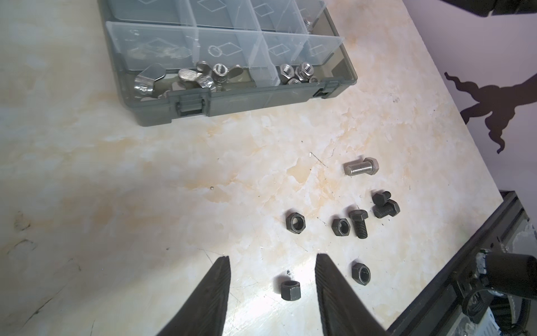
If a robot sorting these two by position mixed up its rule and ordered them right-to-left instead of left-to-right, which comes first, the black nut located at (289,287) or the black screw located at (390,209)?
the black screw
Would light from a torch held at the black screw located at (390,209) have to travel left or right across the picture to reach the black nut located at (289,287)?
left
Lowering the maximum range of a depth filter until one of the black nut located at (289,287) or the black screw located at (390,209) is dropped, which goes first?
the black screw
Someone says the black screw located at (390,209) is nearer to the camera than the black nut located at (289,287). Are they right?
no
